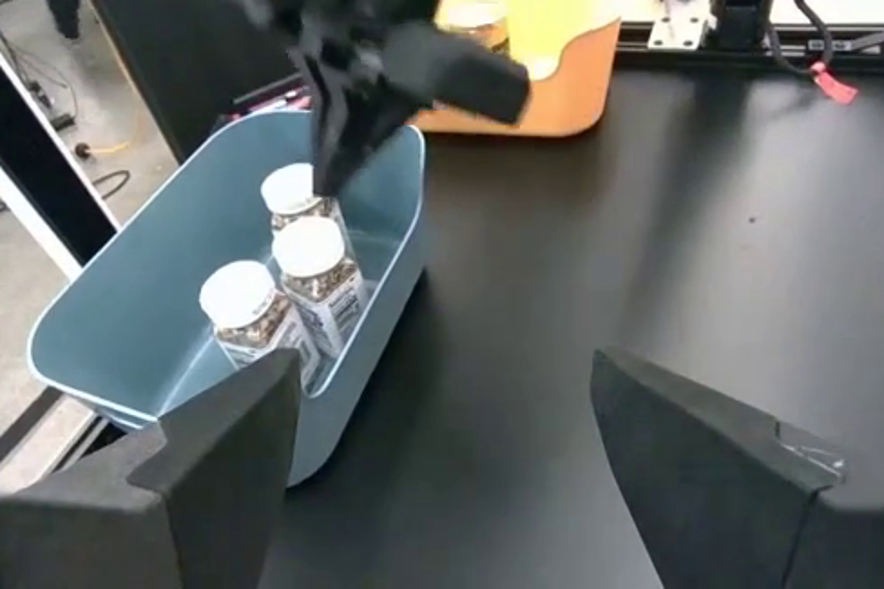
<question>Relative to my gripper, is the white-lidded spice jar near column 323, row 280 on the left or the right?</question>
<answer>left</answer>
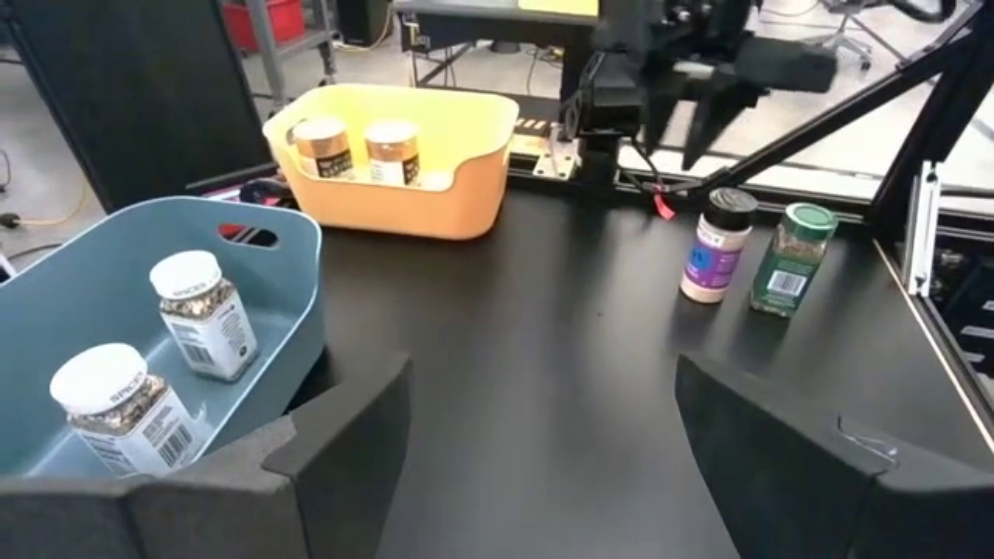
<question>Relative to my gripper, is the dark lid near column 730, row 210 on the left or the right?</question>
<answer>right</answer>
